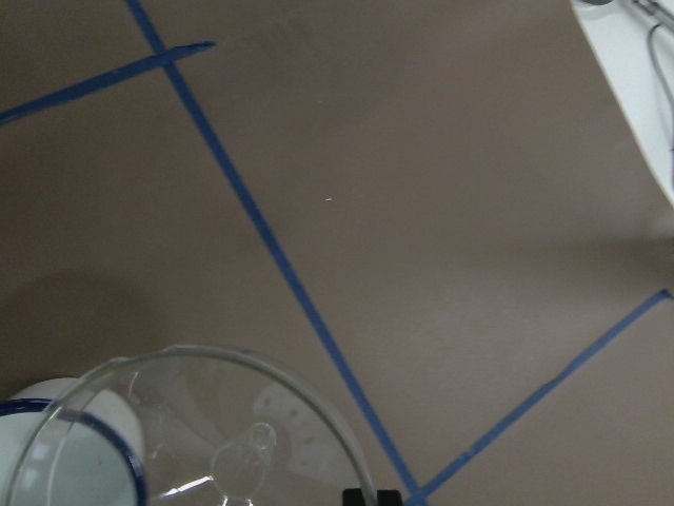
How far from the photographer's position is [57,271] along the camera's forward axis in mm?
325

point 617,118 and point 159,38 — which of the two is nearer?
point 159,38

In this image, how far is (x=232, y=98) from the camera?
1.235 feet

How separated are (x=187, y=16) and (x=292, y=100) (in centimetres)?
9.8

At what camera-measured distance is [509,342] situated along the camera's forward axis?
0.462 m

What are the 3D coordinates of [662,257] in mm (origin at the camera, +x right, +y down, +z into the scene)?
(367, 3, 548)

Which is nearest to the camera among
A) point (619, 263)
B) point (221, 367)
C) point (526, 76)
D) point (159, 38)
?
point (221, 367)

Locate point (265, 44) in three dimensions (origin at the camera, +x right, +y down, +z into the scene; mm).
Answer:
(-57, -167, 389)

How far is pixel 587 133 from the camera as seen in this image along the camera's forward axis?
0.516m

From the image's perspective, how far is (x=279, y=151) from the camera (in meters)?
0.388

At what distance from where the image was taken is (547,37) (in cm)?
50.2

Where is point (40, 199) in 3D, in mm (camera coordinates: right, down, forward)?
(-197, -37, 324)

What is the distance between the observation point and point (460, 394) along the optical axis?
438 millimetres

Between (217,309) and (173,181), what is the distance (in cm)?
9.9

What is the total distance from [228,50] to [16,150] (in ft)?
0.542

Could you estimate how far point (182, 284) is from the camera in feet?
1.164

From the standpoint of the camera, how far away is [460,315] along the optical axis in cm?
44.3

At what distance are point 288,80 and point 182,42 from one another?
0.083 meters

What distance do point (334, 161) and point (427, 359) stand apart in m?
0.189

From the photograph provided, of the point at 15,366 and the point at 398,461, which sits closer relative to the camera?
the point at 15,366

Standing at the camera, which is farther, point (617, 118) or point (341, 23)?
point (617, 118)

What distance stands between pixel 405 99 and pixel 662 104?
0.332 m

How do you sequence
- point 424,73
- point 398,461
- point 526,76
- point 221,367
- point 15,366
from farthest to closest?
1. point 526,76
2. point 424,73
3. point 398,461
4. point 15,366
5. point 221,367
